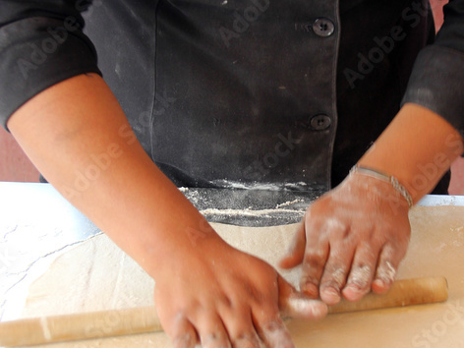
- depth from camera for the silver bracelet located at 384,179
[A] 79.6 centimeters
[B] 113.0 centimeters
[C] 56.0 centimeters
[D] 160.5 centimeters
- [B]
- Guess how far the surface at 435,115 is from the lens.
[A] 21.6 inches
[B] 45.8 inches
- [B]
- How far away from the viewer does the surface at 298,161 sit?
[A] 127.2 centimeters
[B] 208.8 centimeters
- [A]
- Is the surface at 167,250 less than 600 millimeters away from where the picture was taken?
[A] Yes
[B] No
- [B]
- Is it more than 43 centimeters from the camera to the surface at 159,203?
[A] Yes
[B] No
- [A]
